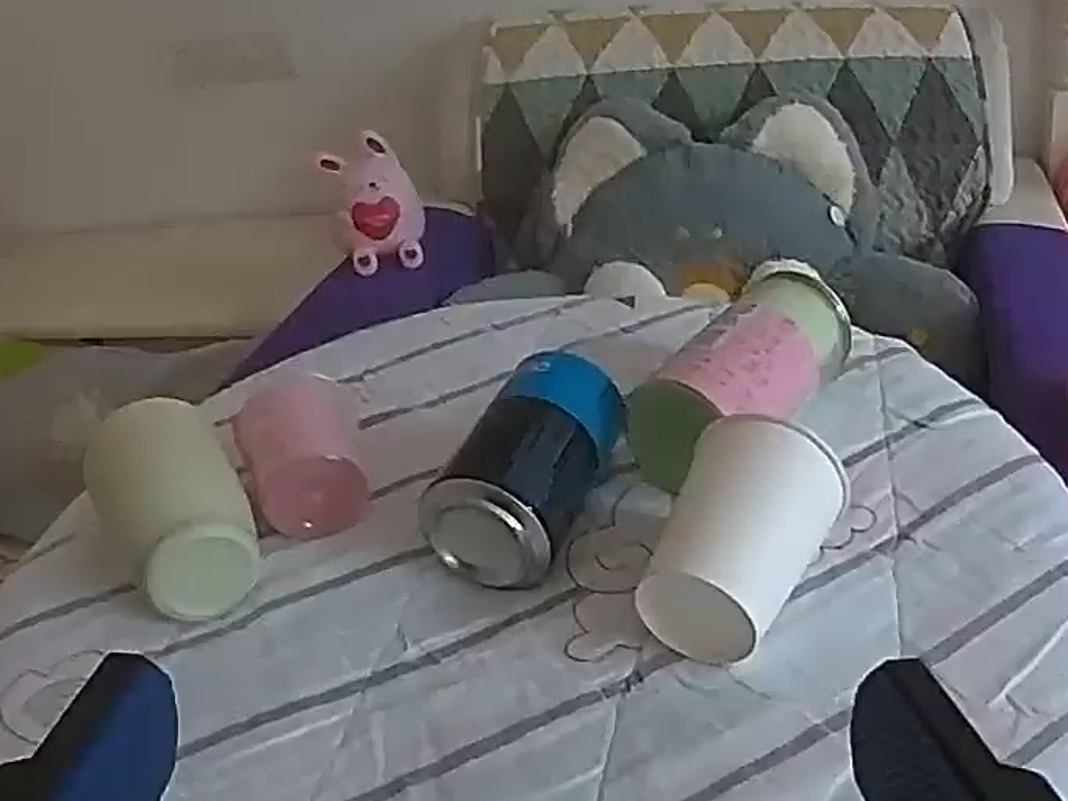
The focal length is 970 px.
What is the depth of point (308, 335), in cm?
101.7
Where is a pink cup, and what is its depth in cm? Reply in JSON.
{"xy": [301, 462], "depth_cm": 46.4}
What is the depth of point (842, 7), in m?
1.15
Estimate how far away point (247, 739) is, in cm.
37.3
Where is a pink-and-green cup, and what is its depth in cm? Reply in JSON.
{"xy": [738, 376], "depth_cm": 44.8}
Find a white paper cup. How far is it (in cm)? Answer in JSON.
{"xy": [746, 540], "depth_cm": 36.1}
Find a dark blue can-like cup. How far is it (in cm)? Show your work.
Location: (519, 477)
Edge pixels: (472, 430), (584, 511)
Apparent span = √((584 − 472)² + (511 − 430)²) = 138 px
True span ≈ 6.2 cm
Depth = focal length × true span / apparent span = 970 × 6.2 / 138 = 43.6 cm
